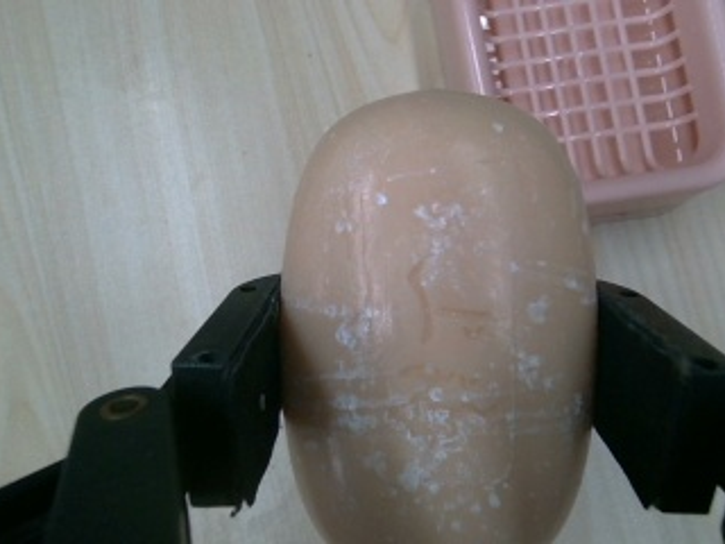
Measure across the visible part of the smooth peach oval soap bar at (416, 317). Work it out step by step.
Real span ≈ 5.2 cm
Opposite edges: (284, 317), (594, 317)
Span in the image = 594 - 284 = 310 px
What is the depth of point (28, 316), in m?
0.180
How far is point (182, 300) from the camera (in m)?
0.180
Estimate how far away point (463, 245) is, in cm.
7.5
